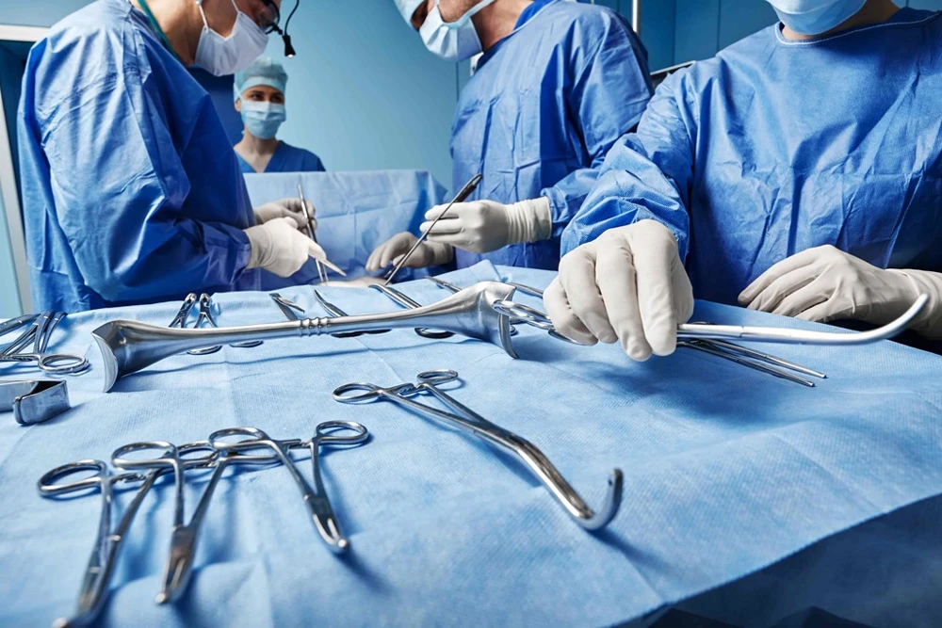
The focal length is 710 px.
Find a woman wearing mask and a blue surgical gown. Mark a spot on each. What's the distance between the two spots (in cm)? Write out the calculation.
Woman wearing mask: at (267, 122), depth: about 290.3 cm
Blue surgical gown: at (287, 161), depth: about 302.6 cm
Gap across the image: about 14.1 cm
Depth gap = 302.6 - 290.3 = 12.3 cm
Straight-line distance = sqrt(gap across the image^2 + depth gap^2) = sqrt(14.1^2 + 12.3^2) = 18.7 cm
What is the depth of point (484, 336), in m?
0.91
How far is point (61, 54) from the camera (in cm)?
125.1
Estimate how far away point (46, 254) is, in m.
1.41
